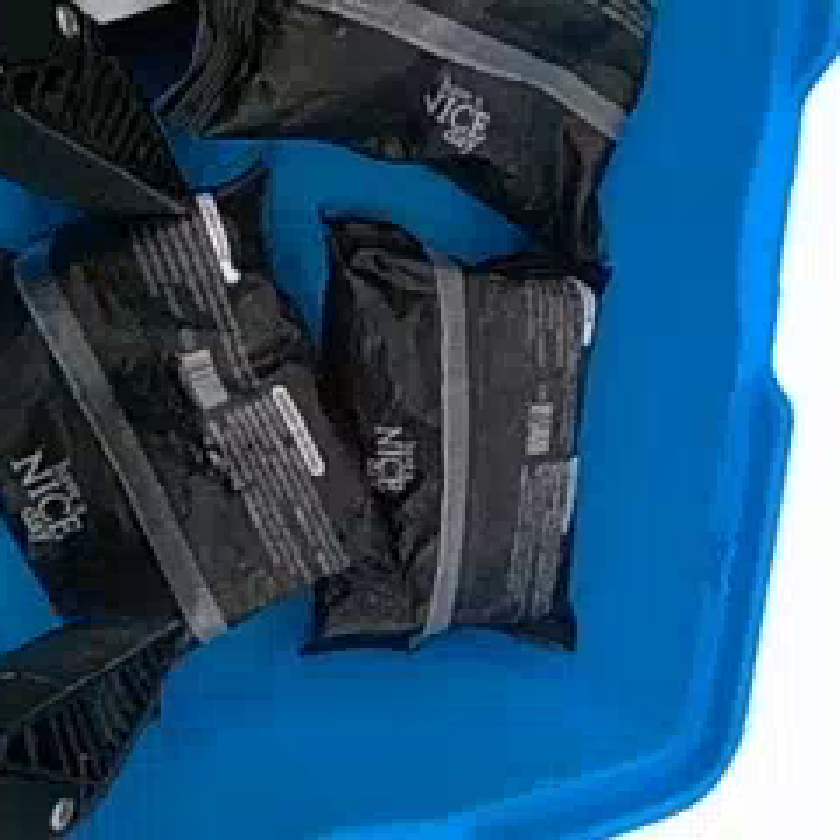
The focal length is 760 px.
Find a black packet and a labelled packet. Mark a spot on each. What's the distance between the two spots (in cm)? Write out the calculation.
Black packet: pixel (456, 341), depth ~ 19.9 cm
Labelled packet: pixel (484, 89), depth ~ 18.4 cm
Offset in the image plane ~ 6.0 cm
Depth offset = 19.9 - 18.4 = 1.5 cm
Straight-line distance = sqrt(offset in the image plane**2 + depth offset**2) = sqrt(6.0**2 + 1.5**2) = 6.2 cm
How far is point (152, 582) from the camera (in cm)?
18.2
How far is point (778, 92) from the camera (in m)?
0.19
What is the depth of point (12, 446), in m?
0.17
